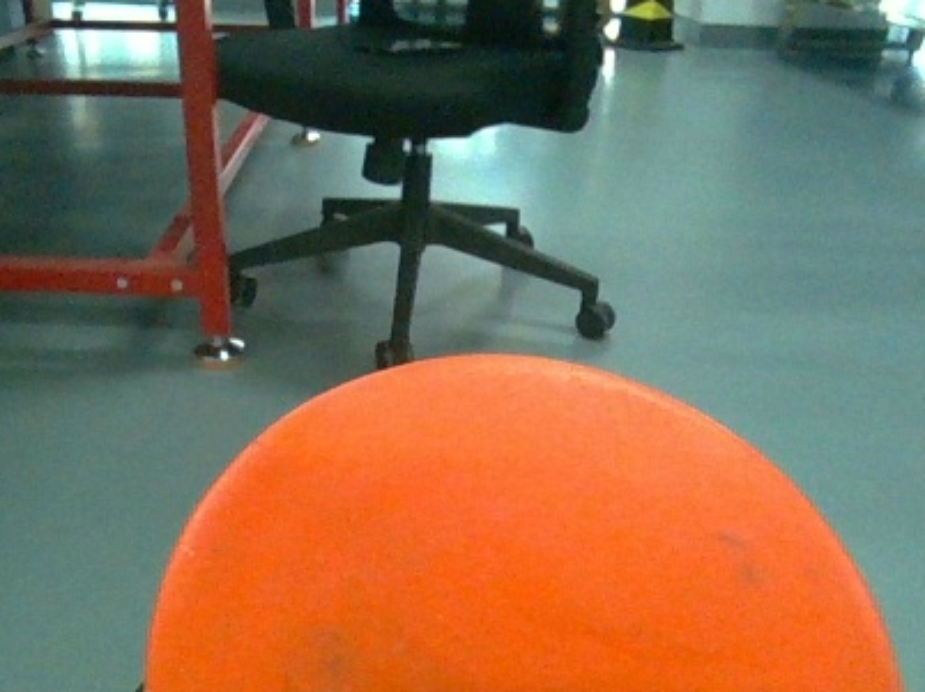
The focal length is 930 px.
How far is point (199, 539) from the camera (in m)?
0.065
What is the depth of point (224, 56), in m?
1.330
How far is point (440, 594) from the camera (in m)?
0.062
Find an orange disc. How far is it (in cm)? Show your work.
Position in the image: (530, 670)
Edge pixels: (148, 660), (893, 660)
Size in pixels = 893 - 148 = 745 px
Physical size ≈ 5.1 cm
Depth = focal length · physical size / size in pixels = 930 · 5.1 / 745 = 6.4 cm
